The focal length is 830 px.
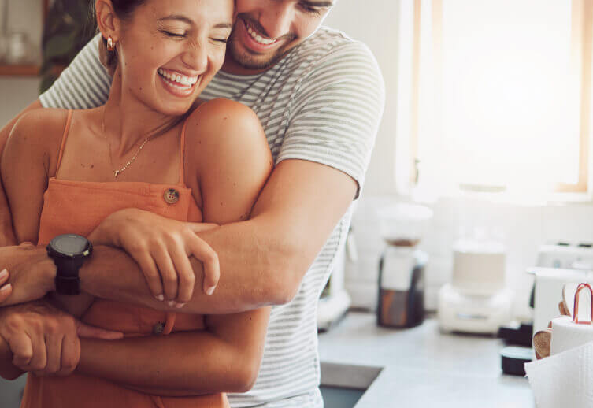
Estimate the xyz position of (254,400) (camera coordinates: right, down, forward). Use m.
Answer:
(-0.07, 0.32, 1.35)

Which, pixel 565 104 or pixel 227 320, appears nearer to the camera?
pixel 227 320

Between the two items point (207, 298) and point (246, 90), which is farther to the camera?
point (246, 90)

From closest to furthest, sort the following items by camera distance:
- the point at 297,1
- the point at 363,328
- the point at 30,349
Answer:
the point at 30,349
the point at 297,1
the point at 363,328

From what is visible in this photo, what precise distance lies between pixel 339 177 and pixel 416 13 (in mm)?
2026

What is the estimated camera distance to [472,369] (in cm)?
226

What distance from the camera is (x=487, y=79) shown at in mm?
2969

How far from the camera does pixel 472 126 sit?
3003 millimetres

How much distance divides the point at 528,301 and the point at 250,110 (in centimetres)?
188

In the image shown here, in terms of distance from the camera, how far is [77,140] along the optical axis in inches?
45.2

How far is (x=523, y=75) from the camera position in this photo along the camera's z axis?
2938mm

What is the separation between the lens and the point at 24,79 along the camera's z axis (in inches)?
126

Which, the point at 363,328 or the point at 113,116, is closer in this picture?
the point at 113,116

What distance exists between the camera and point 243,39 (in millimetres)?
1222

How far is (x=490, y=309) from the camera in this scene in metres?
2.58

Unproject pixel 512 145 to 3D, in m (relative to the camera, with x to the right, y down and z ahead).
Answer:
(0.76, -0.21, 2.97)

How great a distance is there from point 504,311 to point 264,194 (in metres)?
1.69

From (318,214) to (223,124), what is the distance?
172 mm

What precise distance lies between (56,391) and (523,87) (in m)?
2.27

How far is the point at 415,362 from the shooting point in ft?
7.56

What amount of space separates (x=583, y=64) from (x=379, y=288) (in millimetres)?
1047

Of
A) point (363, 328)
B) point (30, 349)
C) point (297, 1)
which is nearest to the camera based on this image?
point (30, 349)

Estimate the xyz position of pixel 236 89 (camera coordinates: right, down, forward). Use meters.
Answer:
(-0.10, -0.19, 1.34)
